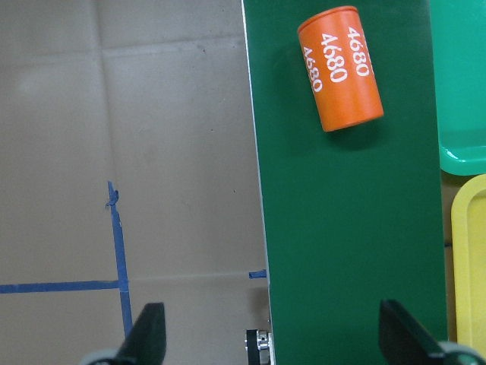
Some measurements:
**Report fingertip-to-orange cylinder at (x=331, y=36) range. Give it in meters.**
roughly 0.194 m

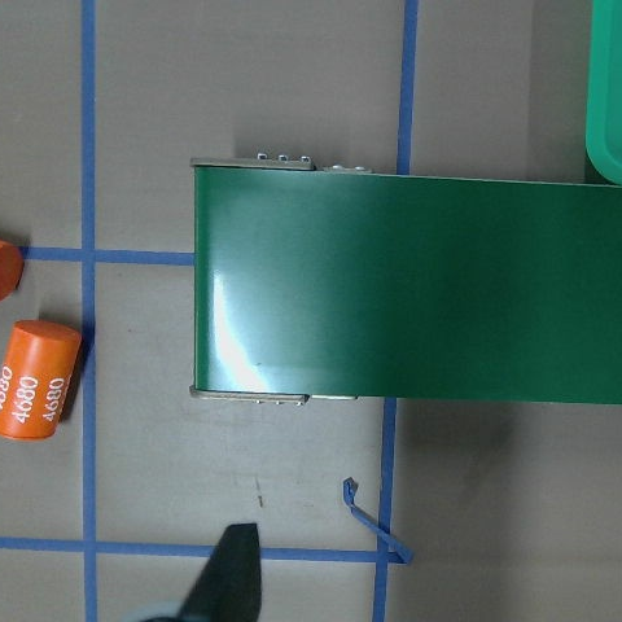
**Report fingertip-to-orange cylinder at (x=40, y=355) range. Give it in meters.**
roughly 0.386 m

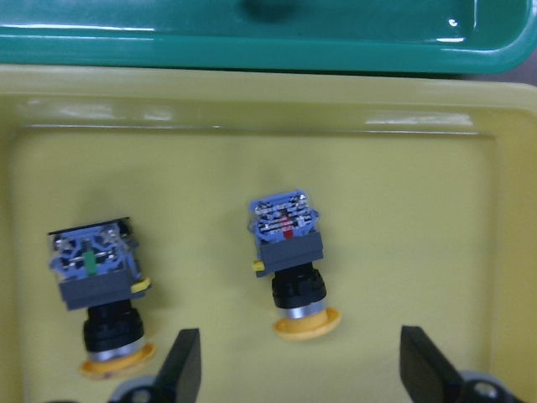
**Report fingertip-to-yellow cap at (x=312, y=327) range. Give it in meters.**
roughly 0.043 m

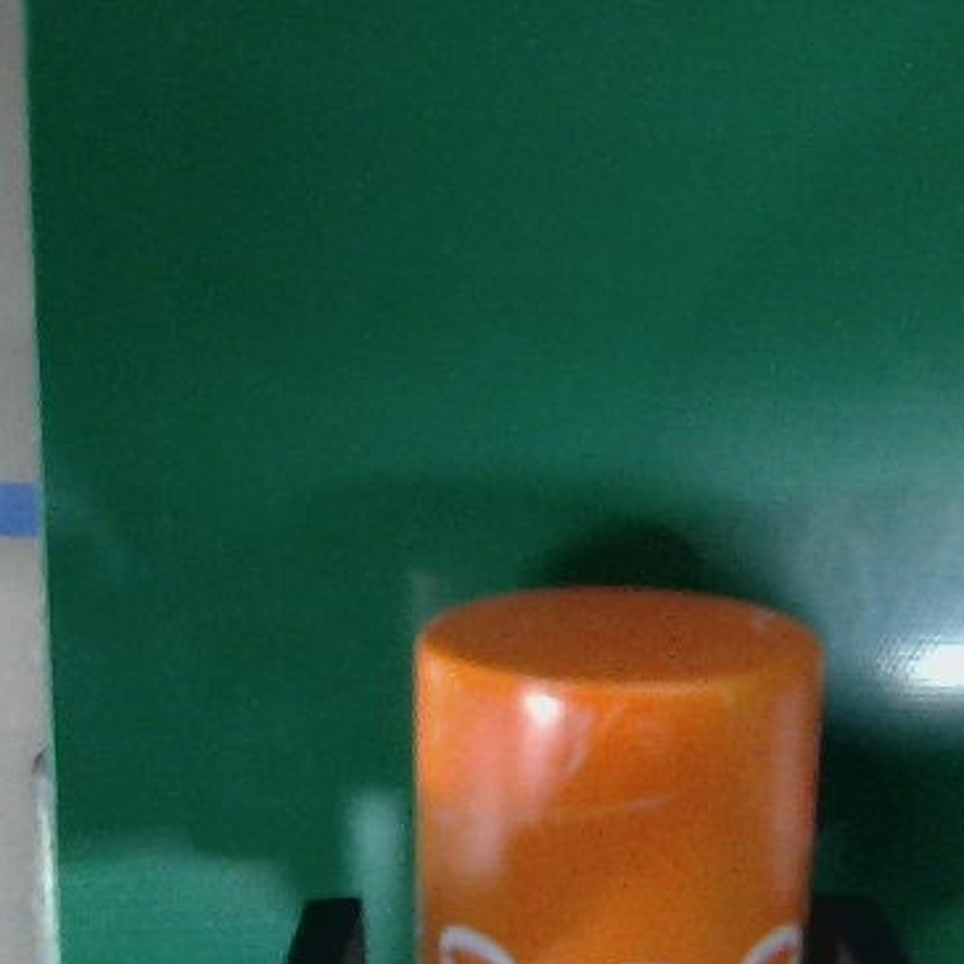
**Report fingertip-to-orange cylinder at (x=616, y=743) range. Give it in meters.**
roughly 0.047 m

